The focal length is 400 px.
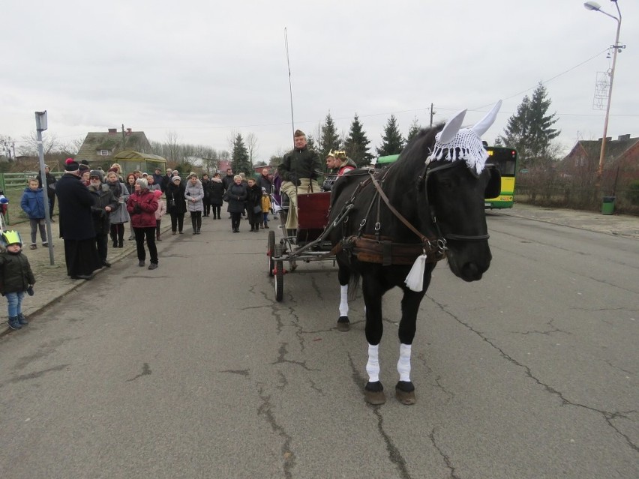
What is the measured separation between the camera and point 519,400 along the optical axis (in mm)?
3111

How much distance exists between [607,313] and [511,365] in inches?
92.7

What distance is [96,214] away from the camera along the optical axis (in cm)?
745

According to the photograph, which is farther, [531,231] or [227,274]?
[531,231]

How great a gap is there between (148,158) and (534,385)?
28543 millimetres

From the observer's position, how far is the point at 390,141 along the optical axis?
156 feet

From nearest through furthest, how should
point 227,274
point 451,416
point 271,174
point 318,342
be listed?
point 451,416
point 318,342
point 227,274
point 271,174

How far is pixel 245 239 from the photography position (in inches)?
458

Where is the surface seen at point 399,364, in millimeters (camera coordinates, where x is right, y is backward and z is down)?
(637, -3191, 999)

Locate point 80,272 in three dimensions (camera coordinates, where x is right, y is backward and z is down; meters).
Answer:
(-4.02, -6.73, 0.56)

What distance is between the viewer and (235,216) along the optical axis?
518 inches

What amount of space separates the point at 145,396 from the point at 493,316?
13.2ft

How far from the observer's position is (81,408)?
9.88 feet

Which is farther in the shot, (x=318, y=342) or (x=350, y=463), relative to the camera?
(x=318, y=342)

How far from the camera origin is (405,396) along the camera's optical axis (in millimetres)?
3098

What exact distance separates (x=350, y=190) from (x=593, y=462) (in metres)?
2.97

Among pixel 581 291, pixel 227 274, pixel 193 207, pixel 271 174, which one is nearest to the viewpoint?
pixel 581 291

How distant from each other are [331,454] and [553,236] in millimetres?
11870

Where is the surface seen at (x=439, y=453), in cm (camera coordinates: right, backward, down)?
(76, -254, 135)

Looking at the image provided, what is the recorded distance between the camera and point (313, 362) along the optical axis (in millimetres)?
3801

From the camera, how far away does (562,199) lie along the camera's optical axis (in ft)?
69.9

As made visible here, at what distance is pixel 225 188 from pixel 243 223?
2197 millimetres

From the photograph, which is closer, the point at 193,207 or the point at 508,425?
the point at 508,425
